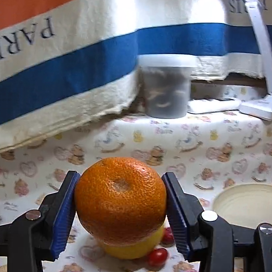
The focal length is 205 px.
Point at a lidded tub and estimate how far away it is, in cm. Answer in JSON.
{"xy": [167, 90], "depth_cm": 33.0}
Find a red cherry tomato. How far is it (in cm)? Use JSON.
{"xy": [158, 256], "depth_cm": 19.9}
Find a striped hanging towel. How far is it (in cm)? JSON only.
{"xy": [53, 34], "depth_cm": 27.1}
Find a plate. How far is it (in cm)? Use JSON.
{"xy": [243, 201], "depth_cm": 29.7}
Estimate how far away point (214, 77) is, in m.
0.356
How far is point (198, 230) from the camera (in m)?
0.071
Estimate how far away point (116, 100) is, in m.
0.312
